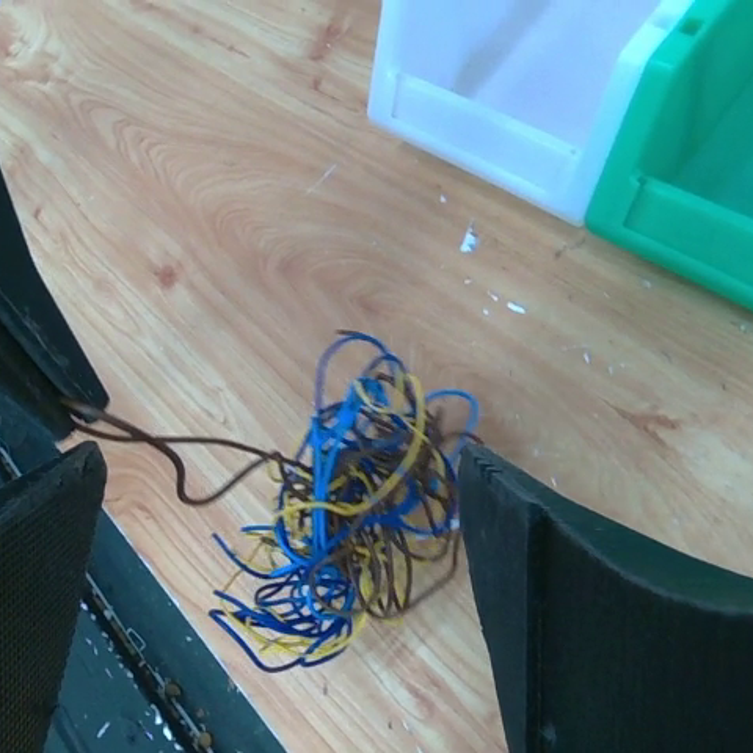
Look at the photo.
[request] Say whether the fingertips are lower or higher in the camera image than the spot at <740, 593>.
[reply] Higher
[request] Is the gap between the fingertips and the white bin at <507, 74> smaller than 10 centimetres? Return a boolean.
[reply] False
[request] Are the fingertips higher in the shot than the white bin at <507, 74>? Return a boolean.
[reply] False
